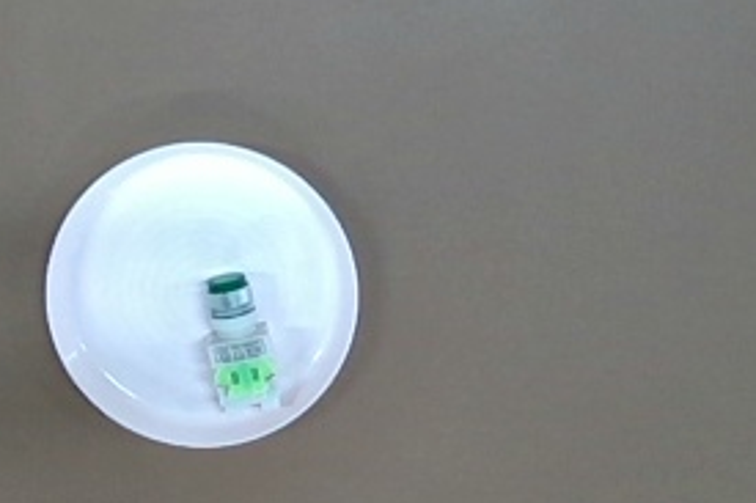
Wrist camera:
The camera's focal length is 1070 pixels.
What depth would a depth sensor at the camera report for the pink plate at 127,295?
Options: 64 cm | 32 cm
Answer: 64 cm
From this photo, how wide is the pink plate at 127,295?
Options: 13 cm | 19 cm
Answer: 19 cm
